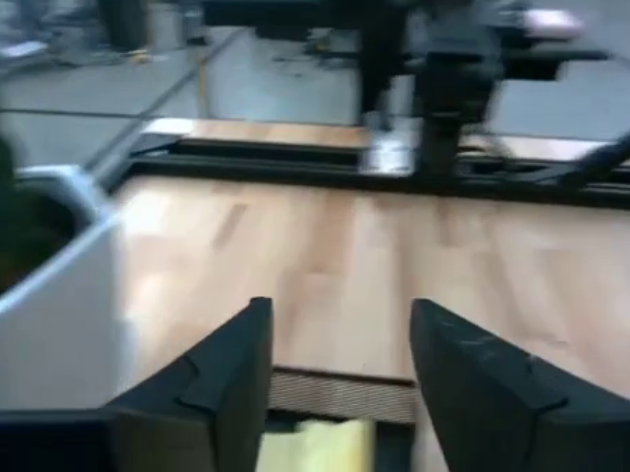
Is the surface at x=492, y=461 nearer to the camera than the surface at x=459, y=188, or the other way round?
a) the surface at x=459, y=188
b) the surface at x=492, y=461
b

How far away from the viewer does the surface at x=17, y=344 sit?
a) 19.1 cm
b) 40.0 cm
a

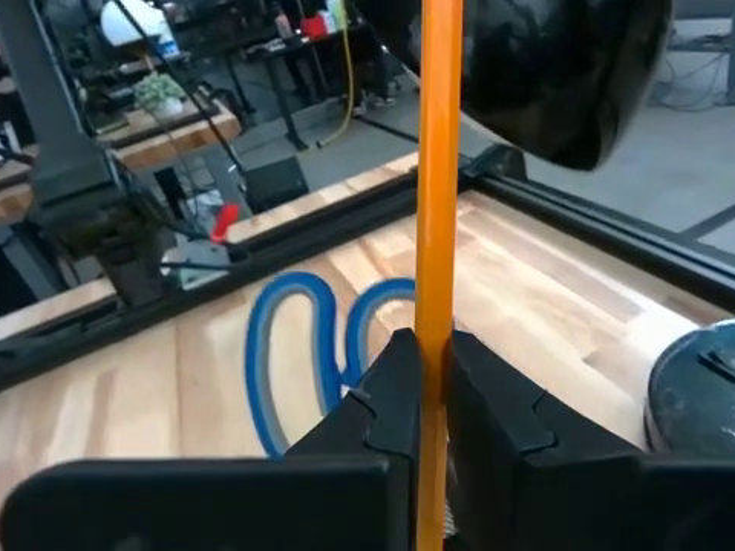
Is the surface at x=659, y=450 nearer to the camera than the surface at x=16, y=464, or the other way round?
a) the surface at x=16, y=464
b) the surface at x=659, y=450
b

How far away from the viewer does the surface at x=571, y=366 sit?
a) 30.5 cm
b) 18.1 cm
a

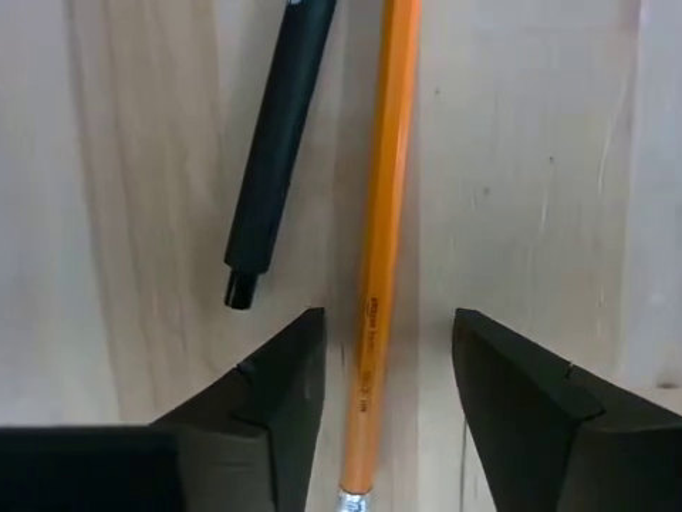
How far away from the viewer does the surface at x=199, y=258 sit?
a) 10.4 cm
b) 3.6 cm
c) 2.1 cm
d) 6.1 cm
a

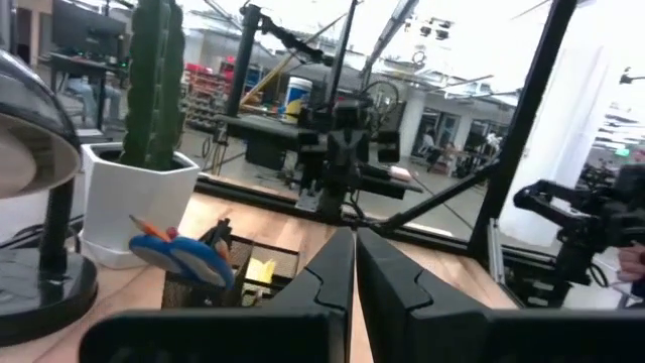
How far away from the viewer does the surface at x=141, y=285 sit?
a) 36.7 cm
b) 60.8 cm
a

